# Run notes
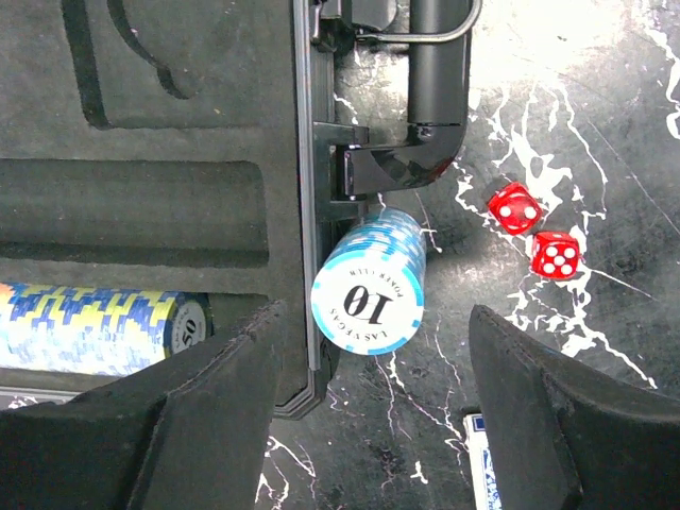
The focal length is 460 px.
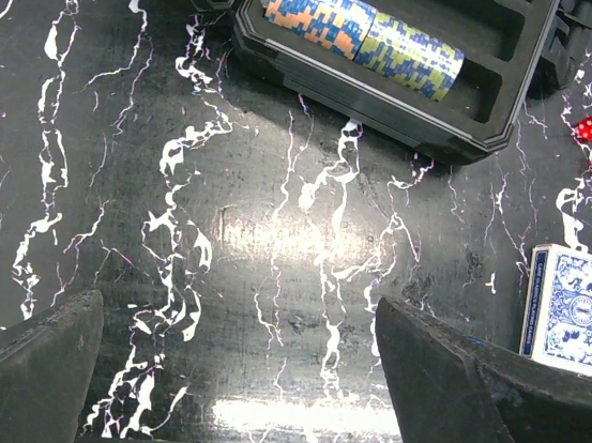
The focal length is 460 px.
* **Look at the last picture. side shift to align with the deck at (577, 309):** 25 centimeters right
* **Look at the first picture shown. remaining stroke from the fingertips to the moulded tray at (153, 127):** 6 centimeters
